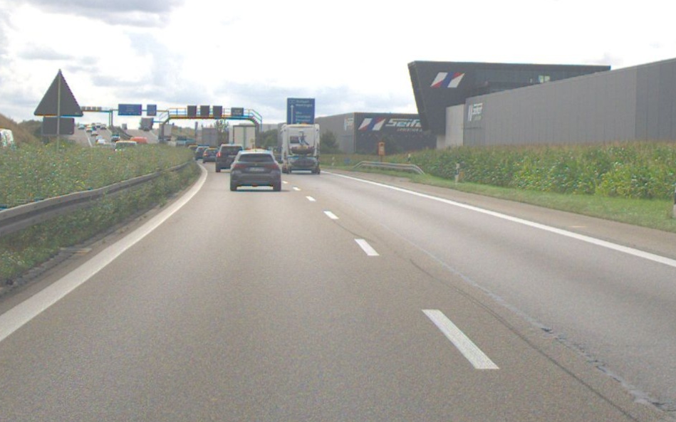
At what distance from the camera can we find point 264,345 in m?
18.8

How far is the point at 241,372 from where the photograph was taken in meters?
16.5

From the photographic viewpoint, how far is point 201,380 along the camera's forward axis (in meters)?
16.1

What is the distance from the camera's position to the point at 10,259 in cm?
2755

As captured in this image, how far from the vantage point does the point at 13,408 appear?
558 inches

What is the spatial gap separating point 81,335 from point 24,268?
28.0 ft

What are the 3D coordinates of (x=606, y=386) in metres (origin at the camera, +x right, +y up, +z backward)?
(1.73, -1.12, -15.76)

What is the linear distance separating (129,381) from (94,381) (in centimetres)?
23

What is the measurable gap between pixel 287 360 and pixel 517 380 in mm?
1994

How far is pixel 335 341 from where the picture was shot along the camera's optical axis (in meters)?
19.1

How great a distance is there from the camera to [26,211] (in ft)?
99.1

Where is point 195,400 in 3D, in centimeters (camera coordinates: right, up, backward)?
(-86, -113, -1471)

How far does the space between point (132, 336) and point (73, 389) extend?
4.16 meters

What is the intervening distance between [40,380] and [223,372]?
1327 mm

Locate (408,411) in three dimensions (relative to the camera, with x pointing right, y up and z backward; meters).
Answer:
(0.41, -1.15, -14.14)

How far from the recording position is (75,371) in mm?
16570

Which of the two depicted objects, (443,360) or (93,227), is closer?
(443,360)

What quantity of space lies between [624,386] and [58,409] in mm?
3821

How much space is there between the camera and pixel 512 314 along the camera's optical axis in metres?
22.4
